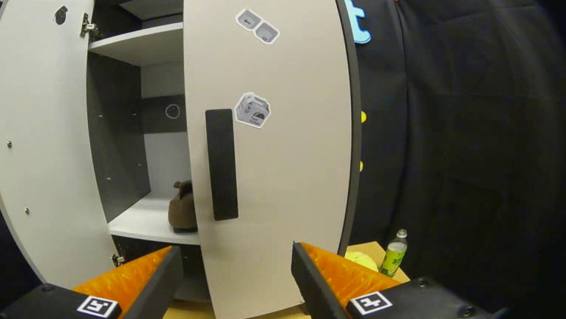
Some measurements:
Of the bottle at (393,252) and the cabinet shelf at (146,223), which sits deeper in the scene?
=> The bottle
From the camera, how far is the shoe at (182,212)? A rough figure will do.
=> About 16 inches
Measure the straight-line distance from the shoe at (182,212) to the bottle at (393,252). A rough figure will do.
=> About 25 inches
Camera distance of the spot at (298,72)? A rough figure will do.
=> About 13 inches
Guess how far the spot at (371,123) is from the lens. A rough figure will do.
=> About 41 inches
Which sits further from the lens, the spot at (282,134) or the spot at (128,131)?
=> The spot at (128,131)
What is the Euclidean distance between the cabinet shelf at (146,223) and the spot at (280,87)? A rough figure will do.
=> About 17 inches
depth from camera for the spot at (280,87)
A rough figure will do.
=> About 12 inches
